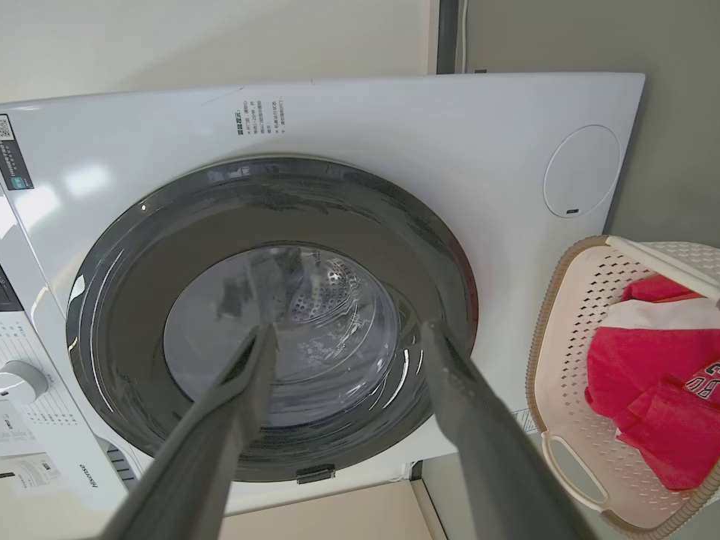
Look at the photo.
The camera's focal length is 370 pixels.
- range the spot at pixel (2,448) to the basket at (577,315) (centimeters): 81
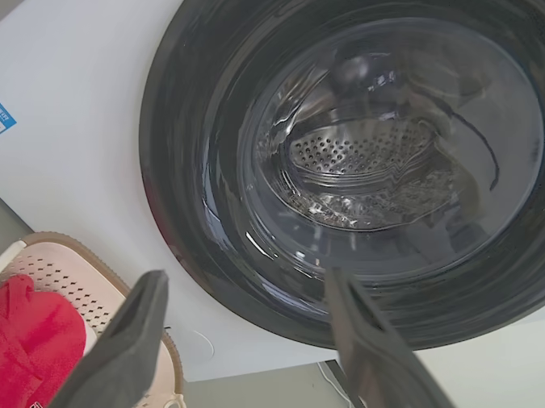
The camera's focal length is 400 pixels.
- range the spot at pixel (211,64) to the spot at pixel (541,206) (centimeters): 35
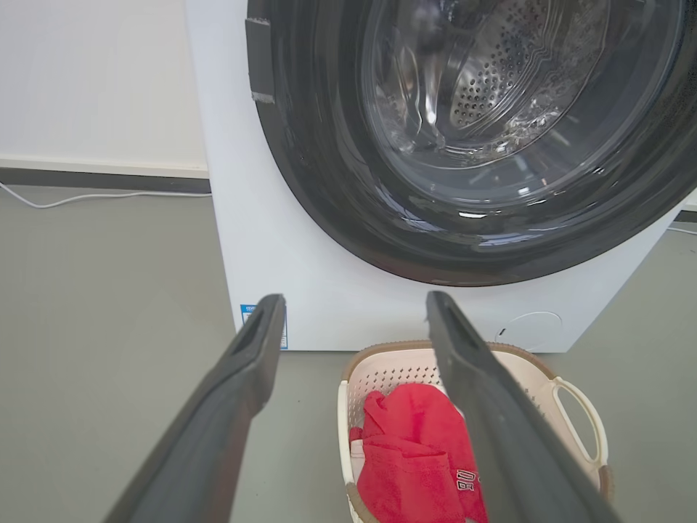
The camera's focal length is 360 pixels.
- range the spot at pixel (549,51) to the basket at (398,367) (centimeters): 42
